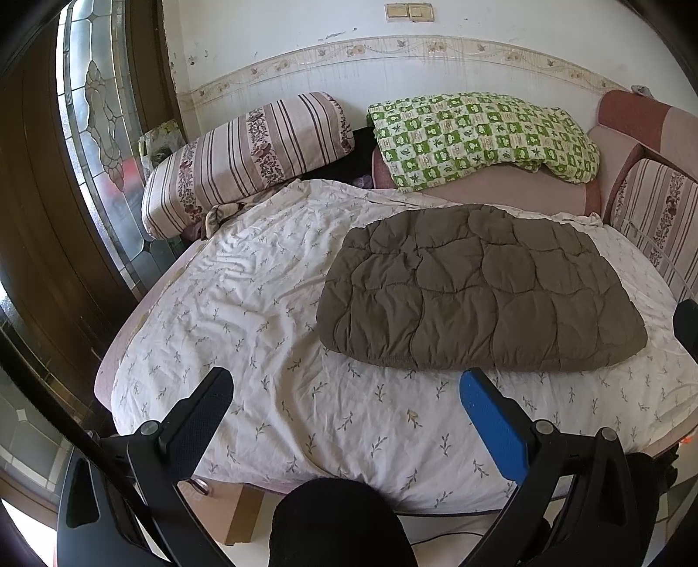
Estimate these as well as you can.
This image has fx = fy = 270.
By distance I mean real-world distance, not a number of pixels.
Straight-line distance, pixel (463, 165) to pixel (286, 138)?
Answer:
About 20.1 inches.
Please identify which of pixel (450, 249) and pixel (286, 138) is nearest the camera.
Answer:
That's pixel (450, 249).
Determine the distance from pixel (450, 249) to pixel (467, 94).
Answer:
~23.9 inches
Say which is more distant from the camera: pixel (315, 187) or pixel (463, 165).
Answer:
Farther: pixel (315, 187)
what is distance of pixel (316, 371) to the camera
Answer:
13.7 inches or so.
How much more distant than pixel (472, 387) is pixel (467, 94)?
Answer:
Roughly 19.1 inches.
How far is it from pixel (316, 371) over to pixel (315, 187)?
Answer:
I'd say 24.7 inches.
